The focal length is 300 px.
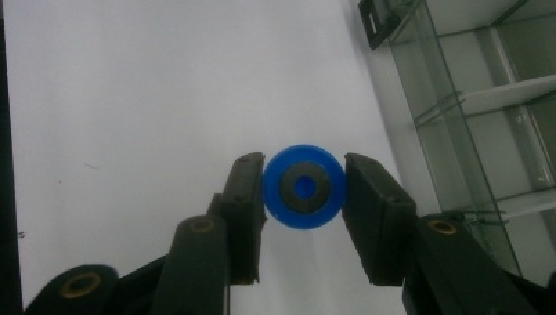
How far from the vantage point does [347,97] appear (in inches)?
6.41

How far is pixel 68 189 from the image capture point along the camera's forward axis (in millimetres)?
147

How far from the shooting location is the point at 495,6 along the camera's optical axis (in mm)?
151

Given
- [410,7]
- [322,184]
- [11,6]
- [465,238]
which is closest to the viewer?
[465,238]

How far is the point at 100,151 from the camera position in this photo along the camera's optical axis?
15.1 centimetres

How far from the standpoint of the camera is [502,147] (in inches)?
6.31

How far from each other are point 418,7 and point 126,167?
15.5 centimetres

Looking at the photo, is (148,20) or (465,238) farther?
(148,20)

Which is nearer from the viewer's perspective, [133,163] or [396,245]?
[396,245]

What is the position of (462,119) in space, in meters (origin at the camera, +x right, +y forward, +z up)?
(0.073, 0.118, 0.015)

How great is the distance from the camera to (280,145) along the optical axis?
156mm

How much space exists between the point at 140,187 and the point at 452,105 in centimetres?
14.7

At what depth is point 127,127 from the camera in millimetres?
154

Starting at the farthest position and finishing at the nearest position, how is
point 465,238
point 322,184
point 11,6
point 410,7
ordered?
point 11,6 > point 410,7 > point 322,184 > point 465,238

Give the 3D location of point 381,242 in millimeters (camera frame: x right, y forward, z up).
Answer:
(24, 69, -20)

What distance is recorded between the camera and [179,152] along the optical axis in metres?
0.153

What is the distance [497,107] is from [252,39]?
135 millimetres

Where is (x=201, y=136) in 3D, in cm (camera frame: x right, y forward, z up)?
(-4.0, 15.5, 1.1)

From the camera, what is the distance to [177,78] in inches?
6.31

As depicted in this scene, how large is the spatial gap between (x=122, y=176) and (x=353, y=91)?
0.128 metres

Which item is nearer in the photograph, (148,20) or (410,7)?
(410,7)

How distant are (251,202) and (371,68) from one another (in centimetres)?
12.8

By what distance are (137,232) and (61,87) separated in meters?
0.087
